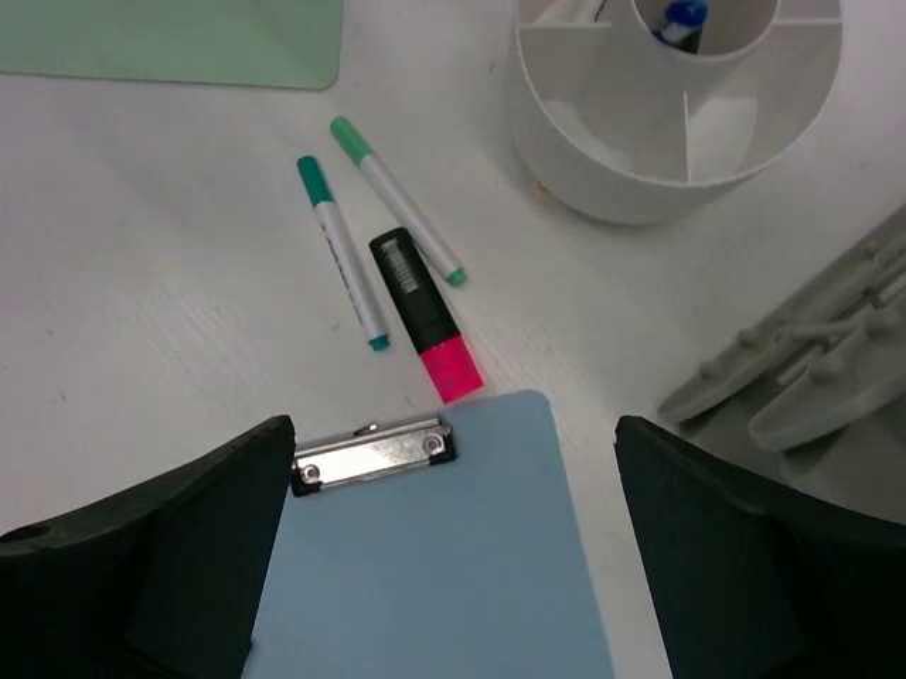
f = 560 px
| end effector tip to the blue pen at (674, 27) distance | 6.2 inches |
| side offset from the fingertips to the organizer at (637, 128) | 3.7 inches to the right |
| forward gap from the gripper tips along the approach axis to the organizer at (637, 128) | 7.3 inches |
